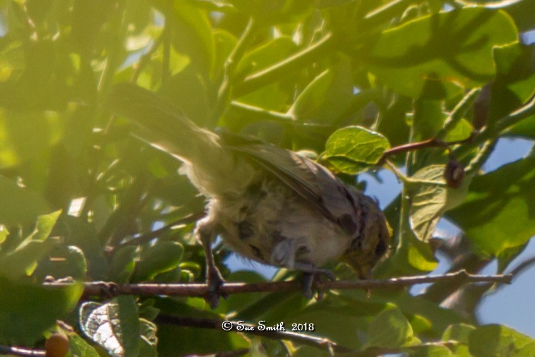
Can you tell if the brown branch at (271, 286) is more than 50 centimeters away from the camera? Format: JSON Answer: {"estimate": false}
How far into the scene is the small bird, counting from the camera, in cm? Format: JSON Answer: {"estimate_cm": 34.4}
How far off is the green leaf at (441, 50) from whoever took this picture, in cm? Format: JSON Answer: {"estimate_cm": 28.8}
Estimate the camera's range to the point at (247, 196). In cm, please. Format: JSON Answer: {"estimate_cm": 34.5}
